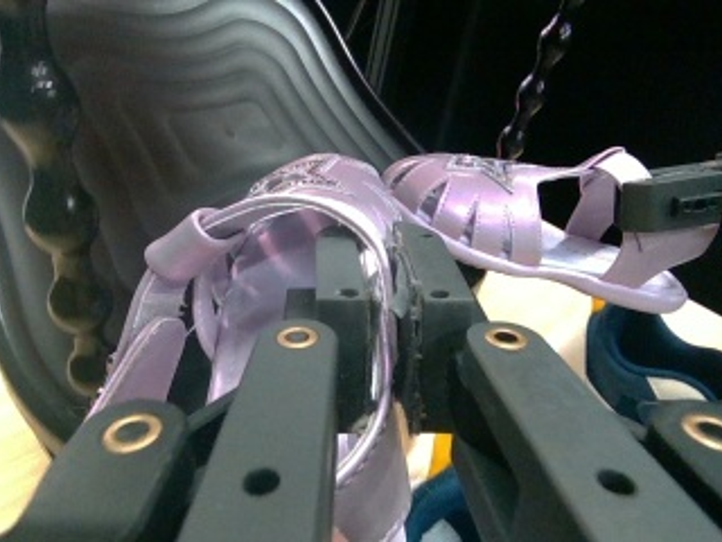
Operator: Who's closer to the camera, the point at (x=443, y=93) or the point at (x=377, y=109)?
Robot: point at (x=377, y=109)
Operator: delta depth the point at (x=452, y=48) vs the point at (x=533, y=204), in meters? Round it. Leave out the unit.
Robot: 1.22
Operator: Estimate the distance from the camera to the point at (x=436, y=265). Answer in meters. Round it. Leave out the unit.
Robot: 0.10
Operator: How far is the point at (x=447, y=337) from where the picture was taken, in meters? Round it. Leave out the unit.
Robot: 0.09
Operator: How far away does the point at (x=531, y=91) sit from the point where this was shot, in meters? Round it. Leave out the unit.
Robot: 0.27
